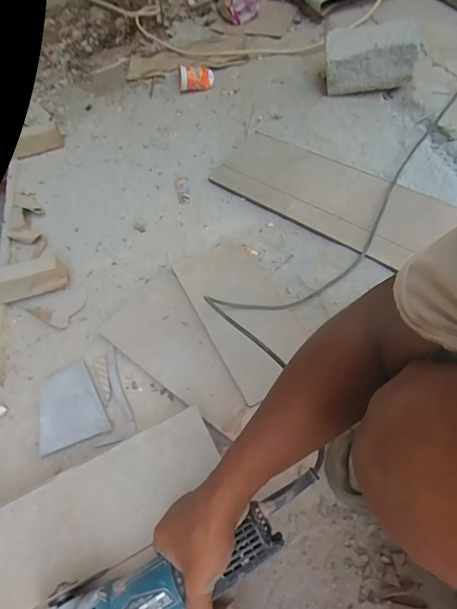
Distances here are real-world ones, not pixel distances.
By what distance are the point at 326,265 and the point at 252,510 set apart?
45.1 centimetres

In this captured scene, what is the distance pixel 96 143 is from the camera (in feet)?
3.246

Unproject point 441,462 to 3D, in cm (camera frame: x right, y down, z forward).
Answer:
(8.7, 6.5, 14.7)

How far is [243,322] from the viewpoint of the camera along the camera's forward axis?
2.064ft

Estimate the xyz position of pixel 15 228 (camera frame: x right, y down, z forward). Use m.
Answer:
(-0.478, -0.170, 0.805)

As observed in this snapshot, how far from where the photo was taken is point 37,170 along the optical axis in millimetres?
929

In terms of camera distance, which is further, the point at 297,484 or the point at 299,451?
the point at 297,484

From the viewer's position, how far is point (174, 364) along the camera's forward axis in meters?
0.602

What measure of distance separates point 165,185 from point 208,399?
549 millimetres

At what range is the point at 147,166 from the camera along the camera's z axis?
908mm

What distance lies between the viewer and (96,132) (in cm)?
101.4

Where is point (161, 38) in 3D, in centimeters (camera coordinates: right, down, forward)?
(-23.0, -91.3, 122.9)

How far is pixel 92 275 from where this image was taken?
0.742m

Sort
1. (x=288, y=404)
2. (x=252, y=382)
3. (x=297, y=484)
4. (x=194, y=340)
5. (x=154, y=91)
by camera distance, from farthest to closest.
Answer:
1. (x=154, y=91)
2. (x=194, y=340)
3. (x=252, y=382)
4. (x=297, y=484)
5. (x=288, y=404)

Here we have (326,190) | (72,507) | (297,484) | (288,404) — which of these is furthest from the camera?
(326,190)

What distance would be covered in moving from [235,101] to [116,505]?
1.010m

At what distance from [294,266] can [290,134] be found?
0.375 meters

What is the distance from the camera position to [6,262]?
0.762 metres

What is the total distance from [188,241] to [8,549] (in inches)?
22.59

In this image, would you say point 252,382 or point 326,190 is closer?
point 252,382

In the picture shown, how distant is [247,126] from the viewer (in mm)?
956

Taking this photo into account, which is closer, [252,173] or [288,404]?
[288,404]

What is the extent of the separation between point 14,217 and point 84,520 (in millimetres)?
677
